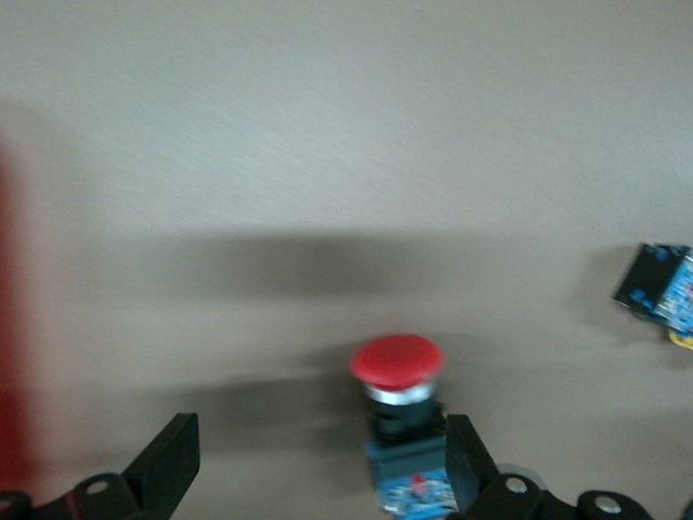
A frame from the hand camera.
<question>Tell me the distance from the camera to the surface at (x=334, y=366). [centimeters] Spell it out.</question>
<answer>Twenty centimetres</answer>
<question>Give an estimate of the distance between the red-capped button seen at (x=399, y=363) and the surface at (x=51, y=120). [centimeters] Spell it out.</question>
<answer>Eighteen centimetres</answer>
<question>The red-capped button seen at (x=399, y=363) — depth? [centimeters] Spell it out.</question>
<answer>Nineteen centimetres</answer>
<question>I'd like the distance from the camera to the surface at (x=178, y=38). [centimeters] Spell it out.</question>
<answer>Seventeen centimetres</answer>
